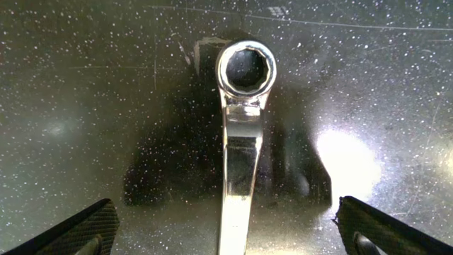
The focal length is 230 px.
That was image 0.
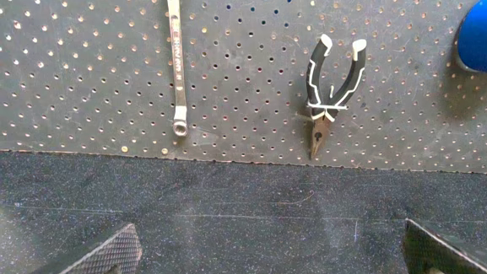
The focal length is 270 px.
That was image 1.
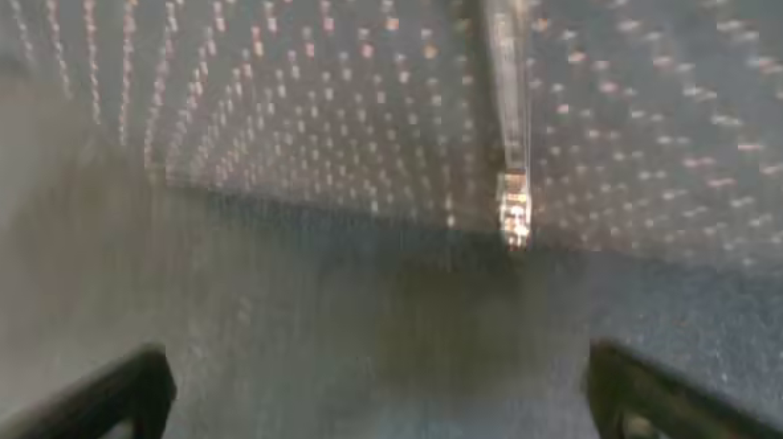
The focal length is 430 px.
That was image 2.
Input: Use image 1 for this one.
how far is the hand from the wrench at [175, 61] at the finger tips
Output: Approx. 26.3 cm
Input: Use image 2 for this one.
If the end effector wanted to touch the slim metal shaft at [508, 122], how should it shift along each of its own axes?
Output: 5.0 cm to the right, 3.1 cm up and 10.7 cm forward
